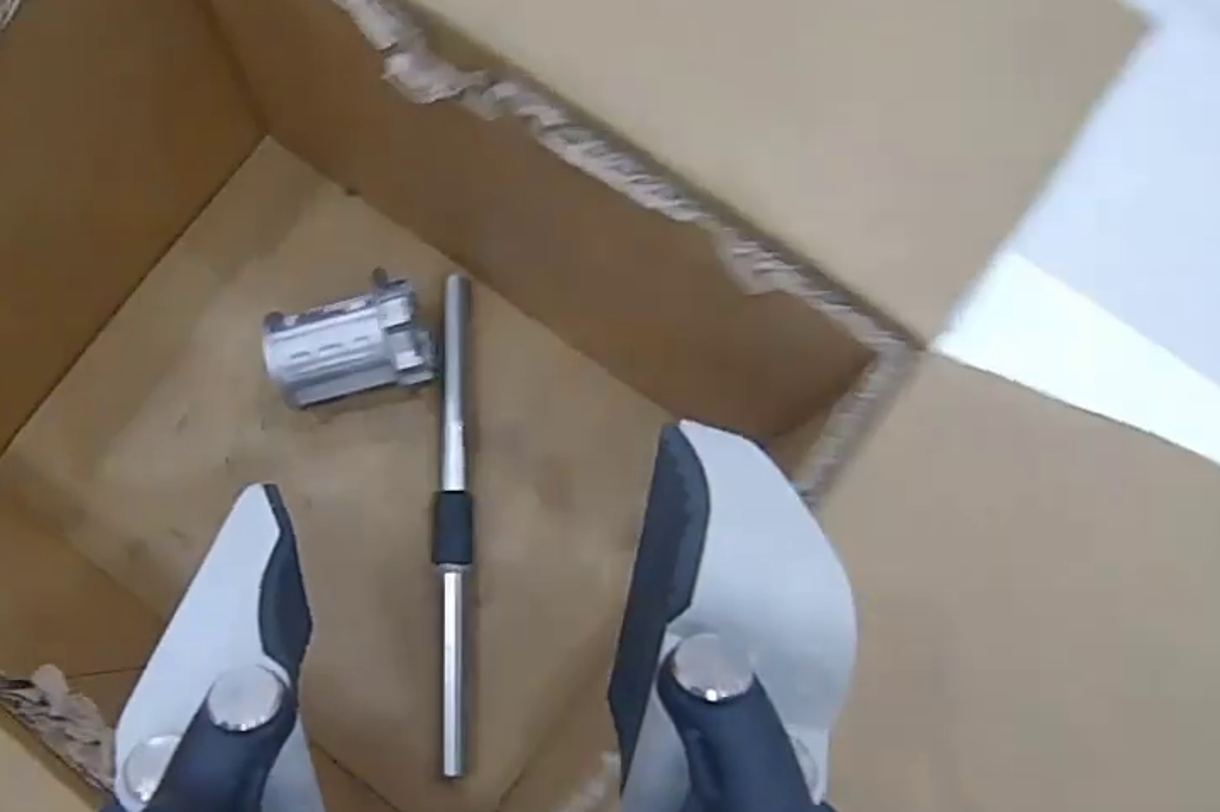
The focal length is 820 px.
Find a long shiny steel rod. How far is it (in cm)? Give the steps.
Pixel: (454, 518)
Endpoints: (453, 274), (453, 779)
Span in pixels = 779 - 274 = 505 px
True span: about 22.5 cm
Depth = focal length * true span / span in pixels = 820 * 22.5 / 505 = 36.5 cm
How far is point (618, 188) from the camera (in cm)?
24.7
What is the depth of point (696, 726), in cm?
7.8
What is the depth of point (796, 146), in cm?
23.6
